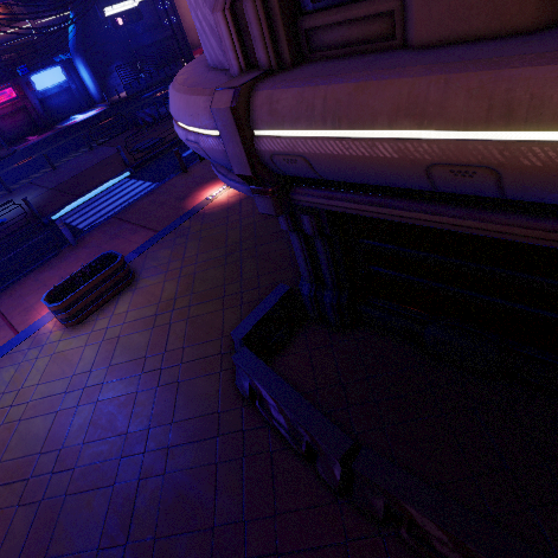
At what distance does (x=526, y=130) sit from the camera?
8.91 feet

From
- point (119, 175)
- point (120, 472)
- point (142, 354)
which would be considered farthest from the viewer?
point (119, 175)

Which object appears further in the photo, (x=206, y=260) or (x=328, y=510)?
(x=206, y=260)

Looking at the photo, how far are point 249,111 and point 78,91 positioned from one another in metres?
45.9

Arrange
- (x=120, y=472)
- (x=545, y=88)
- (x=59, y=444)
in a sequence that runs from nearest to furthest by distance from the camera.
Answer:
(x=545, y=88), (x=120, y=472), (x=59, y=444)

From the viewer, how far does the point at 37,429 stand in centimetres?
753

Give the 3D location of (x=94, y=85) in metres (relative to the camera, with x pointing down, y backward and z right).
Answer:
(-20.53, -39.12, -19.65)

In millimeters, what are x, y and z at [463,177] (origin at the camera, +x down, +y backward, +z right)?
(-869, -3229, 1562)

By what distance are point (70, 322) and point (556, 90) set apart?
10451 millimetres

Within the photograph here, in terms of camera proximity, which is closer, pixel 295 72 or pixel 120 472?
pixel 295 72

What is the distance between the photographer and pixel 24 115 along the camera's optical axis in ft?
123

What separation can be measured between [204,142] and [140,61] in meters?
45.1

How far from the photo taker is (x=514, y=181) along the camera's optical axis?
3.00 metres

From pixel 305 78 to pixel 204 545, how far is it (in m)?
5.96

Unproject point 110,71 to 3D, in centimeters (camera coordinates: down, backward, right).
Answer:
(-2267, -4024, -1841)

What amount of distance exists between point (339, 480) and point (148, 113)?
87.7 feet

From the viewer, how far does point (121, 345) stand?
8.78 metres

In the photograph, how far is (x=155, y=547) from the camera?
17.5 feet

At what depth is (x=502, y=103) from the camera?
2737mm

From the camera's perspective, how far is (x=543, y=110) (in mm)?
2601

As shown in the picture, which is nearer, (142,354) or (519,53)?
(519,53)

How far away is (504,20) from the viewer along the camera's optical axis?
10.0 feet

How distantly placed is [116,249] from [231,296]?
576 centimetres
